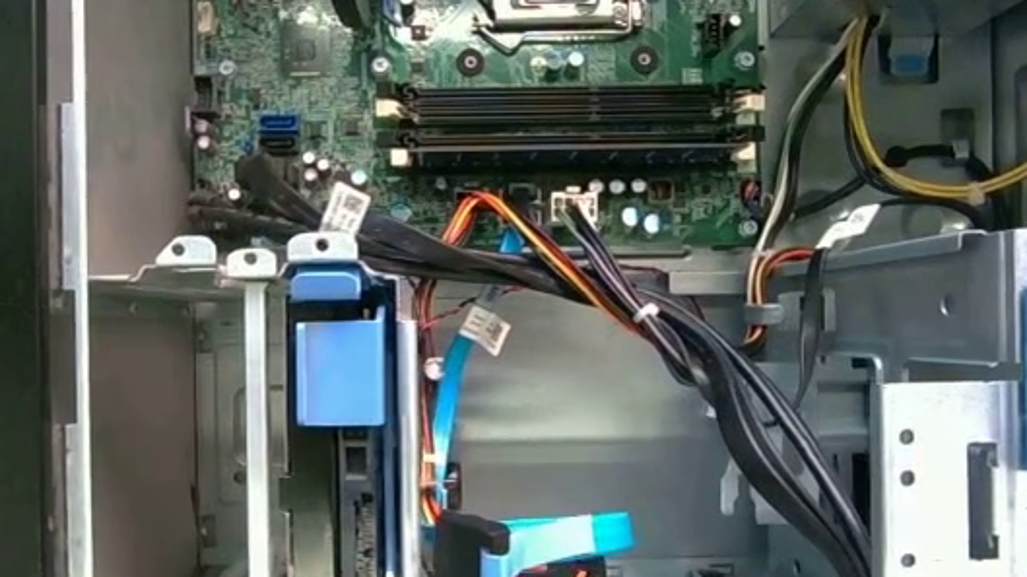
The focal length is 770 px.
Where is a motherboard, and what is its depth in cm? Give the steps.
Pixel: (426, 30)
Edges: (195, 51), (760, 51)
Apparent size = 760 - 195 = 565 px
True size ≈ 24.5 cm
Depth = focal length × true size / apparent size = 770 × 24.5 / 565 = 33.4 cm
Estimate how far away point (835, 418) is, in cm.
33.5
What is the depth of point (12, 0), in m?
0.175
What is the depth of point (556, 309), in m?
0.349
